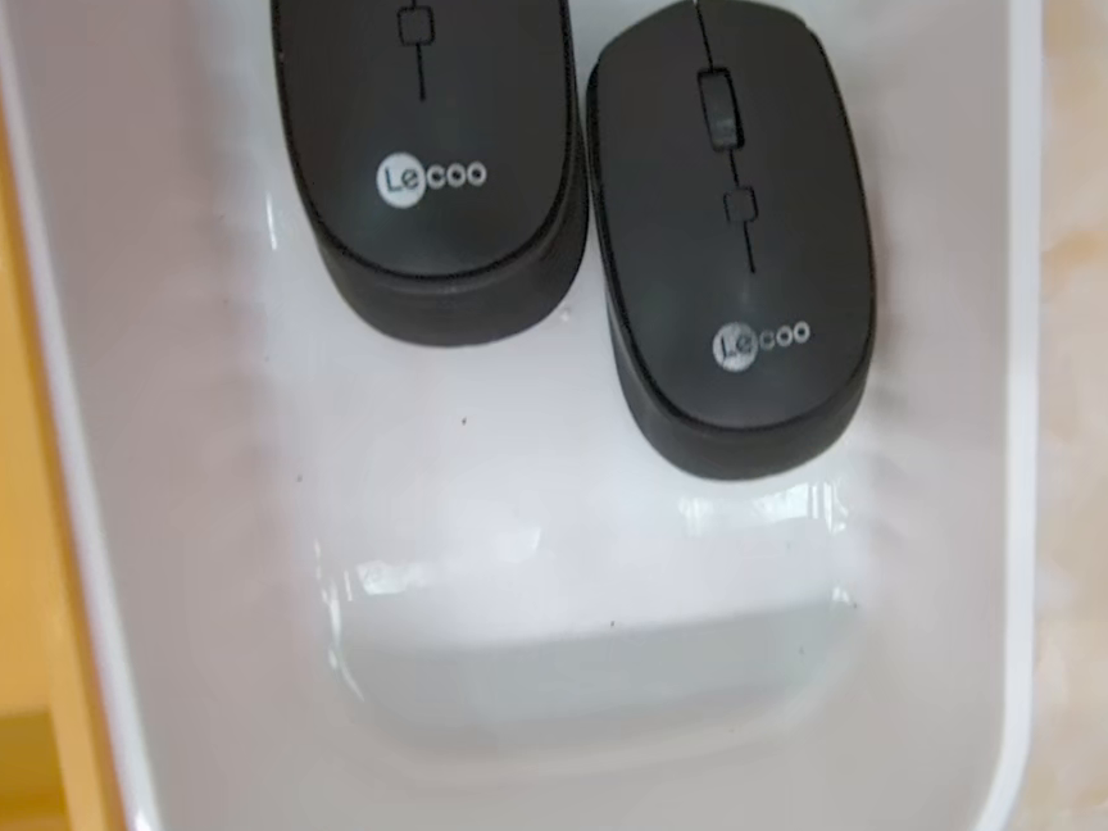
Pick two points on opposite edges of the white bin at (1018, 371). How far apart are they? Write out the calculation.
Real size ≈ 16.3 cm
Edge pixels: (48, 364), (1038, 364)
Apparent size = 1038 − 48 = 990 px
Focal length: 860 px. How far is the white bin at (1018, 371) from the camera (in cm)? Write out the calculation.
Depth = focal length × real size / apparent size = 860 × 16.3 / 990 = 14.2 cm
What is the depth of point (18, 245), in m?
0.129
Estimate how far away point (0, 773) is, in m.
0.201
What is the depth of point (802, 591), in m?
0.221
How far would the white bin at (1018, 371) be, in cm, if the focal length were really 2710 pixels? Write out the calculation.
Depth = focal length × real size / apparent size = 2710 × 16.3 / 990 = 44.6 cm
